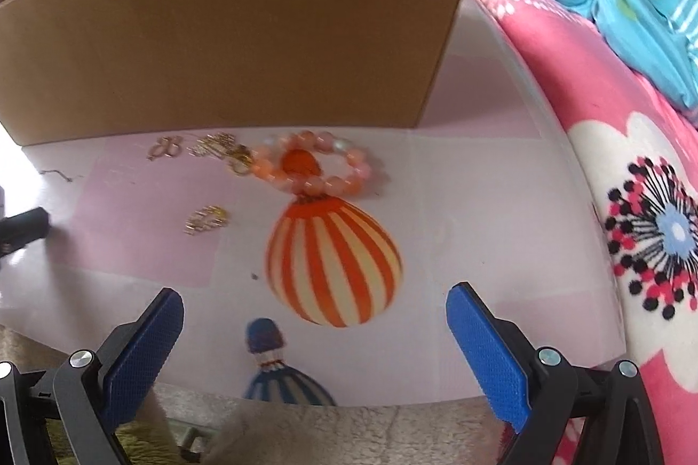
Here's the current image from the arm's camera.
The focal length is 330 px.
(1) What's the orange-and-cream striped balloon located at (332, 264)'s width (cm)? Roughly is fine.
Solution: 6
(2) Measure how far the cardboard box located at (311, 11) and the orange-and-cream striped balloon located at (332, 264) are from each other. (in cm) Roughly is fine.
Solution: 11
